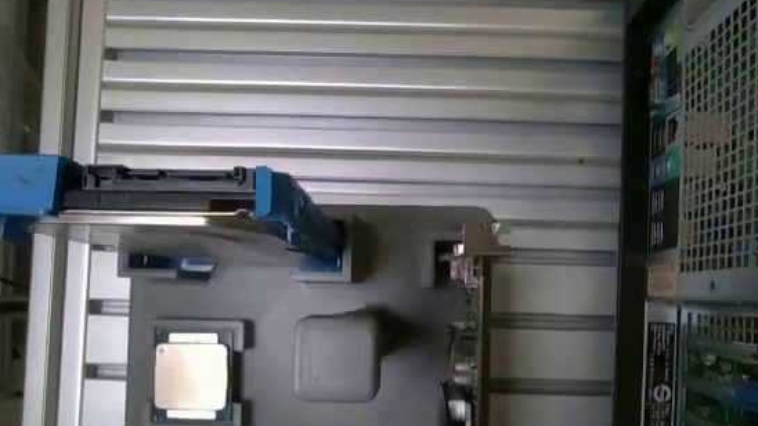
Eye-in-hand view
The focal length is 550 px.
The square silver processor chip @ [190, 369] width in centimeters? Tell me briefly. Somewhere near 4.2 cm.
